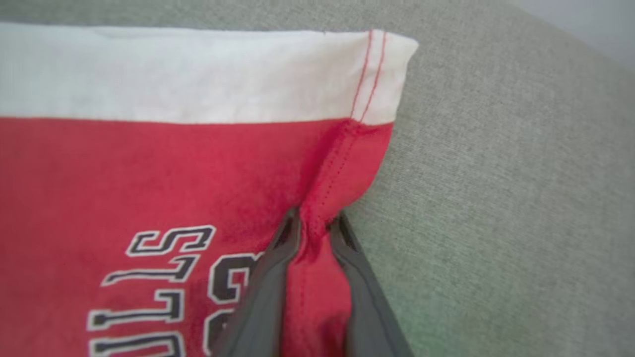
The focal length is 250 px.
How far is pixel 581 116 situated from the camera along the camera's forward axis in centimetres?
12.3

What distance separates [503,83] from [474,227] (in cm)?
7.7

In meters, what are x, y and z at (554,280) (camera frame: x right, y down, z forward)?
(0.107, 0.046, 0.105)

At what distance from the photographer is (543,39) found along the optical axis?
0.133 m

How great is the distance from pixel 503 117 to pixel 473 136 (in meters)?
0.021

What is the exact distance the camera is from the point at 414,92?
11.5 centimetres

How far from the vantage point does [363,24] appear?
4.77 inches

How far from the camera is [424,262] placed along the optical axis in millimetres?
100

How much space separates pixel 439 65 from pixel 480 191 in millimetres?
64

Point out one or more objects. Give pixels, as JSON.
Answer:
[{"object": "shorts", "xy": [149, 173]}]

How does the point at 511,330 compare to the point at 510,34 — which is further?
the point at 510,34

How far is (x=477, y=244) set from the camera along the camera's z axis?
0.104 m

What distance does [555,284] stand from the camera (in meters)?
0.105

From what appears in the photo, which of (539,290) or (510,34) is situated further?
(510,34)

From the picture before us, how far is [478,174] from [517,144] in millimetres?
28

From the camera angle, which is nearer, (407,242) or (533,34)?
(407,242)

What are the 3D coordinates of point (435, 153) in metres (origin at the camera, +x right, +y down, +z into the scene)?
(0.054, -0.011, 0.109)

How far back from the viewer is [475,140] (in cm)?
11.3
